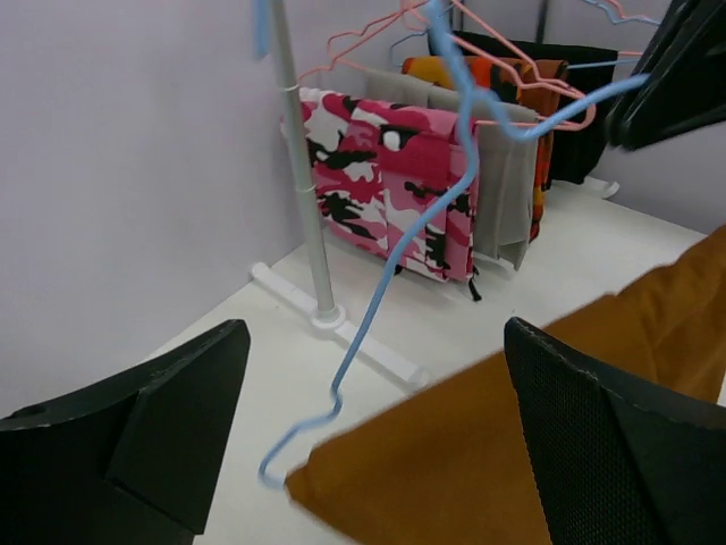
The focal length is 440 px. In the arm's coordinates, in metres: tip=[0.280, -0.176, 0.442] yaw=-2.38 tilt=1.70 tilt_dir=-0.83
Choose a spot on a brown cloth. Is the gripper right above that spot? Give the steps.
Brown cloth: at (432, 471)
Spot straight below the gripper: (405, 484)
Error right in the picture ≈ 0.015 m
Error up in the picture ≈ 0.005 m
Picture right, in the arm's axes = (cos(yaw), sin(yaw)) = (cos(-2.38), sin(-2.38)) = (-0.724, -0.690)
Picture up, in the arm's axes = (-sin(yaw), cos(yaw)) = (0.690, -0.724)
Move = error right × picture right + error up × picture up = 0.015 × (-0.724, -0.690) + 0.005 × (0.690, -0.724) = (-0.007, -0.014) m
Target = tip + move = (0.280, -0.176) + (-0.007, -0.014) = (0.273, -0.190) m
Length of the move = √((-0.007)² + (-0.014)²) = 0.016 m
Lined up (within 0.02 m)? 0.016 < 0.02, so yes
